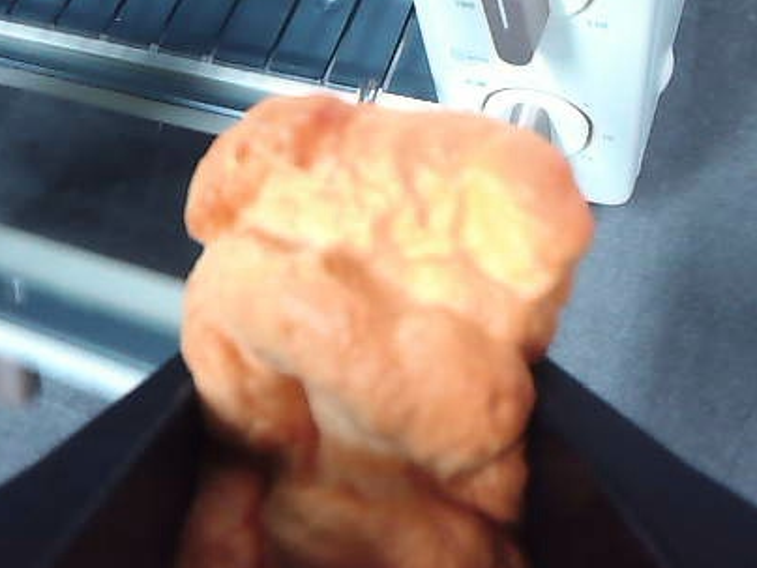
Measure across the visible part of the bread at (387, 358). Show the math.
Actual span: about 4.1 cm
Endpoints: (182, 350), (530, 365)
Apparent span = sqrt((530 - 182)^2 + (365 - 350)^2) = 348 px
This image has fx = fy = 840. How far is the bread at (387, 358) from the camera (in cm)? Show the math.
Distance from the camera = focal length * actual span / apparent span = 840 * 4.1 / 348 = 9.9 cm
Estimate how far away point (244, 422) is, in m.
0.097
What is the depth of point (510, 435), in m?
0.094
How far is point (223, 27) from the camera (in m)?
0.429
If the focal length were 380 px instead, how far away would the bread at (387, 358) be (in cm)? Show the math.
Distance from the camera = focal length * actual span / apparent span = 380 * 4.1 / 348 = 4.5 cm
